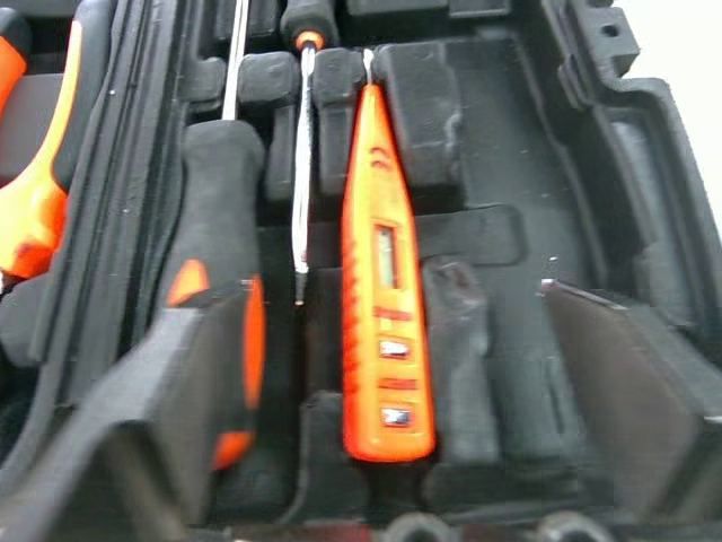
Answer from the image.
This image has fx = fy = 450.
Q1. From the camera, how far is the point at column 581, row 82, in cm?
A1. 13 centimetres or so.

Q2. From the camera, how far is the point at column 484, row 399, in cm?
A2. 10 centimetres or so.

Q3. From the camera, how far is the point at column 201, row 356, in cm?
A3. 7 centimetres or so.

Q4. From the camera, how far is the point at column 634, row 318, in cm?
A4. 7 centimetres or so.

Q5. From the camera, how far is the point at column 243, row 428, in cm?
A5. 10 centimetres or so.

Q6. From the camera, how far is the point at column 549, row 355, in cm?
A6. 12 centimetres or so.

